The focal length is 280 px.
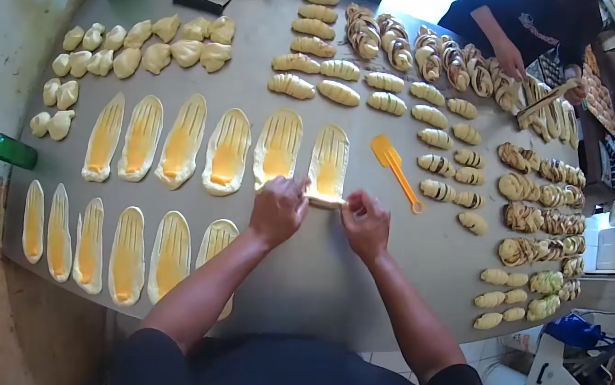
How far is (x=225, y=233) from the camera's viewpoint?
520mm

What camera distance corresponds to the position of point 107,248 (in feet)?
1.552

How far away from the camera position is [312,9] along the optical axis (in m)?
0.603

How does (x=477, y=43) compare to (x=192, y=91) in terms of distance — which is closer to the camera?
(x=192, y=91)

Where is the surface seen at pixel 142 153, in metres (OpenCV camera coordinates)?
(-0.339, -0.076, 0.505)

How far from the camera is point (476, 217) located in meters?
0.599

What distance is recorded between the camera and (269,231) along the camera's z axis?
447mm

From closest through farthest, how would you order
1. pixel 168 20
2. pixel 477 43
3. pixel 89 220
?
pixel 89 220, pixel 168 20, pixel 477 43

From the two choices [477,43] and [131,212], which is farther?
[477,43]

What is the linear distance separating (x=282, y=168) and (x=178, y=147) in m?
0.218

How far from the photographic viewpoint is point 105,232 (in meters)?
0.482

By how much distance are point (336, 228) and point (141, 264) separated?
41.4 cm

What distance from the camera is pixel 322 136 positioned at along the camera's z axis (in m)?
0.581

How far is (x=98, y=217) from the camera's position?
1.558ft

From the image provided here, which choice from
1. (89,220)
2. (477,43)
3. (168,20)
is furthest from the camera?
(477,43)

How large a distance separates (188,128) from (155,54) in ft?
0.698

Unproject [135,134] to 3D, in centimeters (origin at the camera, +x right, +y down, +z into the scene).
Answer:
(-36.6, -11.8, 51.0)

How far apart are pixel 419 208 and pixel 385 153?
14.9cm

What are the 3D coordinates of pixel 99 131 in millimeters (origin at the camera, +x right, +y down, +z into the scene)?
(-464, -130, 495)

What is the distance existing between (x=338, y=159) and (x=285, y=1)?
18.01 inches

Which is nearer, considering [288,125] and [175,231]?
[175,231]

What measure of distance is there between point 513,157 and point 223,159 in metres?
0.754

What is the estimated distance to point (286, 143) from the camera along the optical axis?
56.7cm
